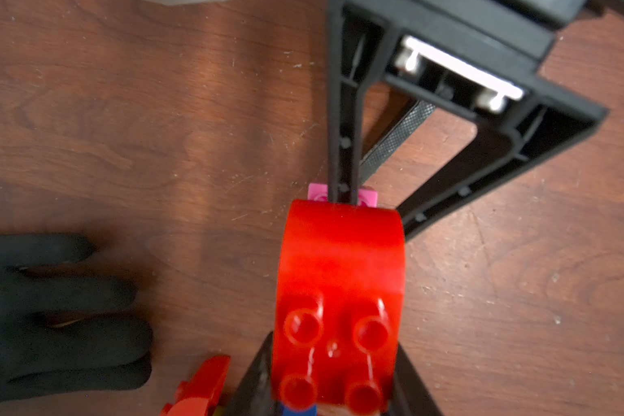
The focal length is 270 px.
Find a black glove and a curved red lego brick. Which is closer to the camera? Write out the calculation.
Black glove: at (32, 311), depth ≈ 15.8 cm
Curved red lego brick: at (340, 264), depth ≈ 7.0 cm
Comparison: 7.0 < 15.8
Closer: curved red lego brick
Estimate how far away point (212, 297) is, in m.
0.174
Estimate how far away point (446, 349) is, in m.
0.173
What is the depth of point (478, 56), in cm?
6.5
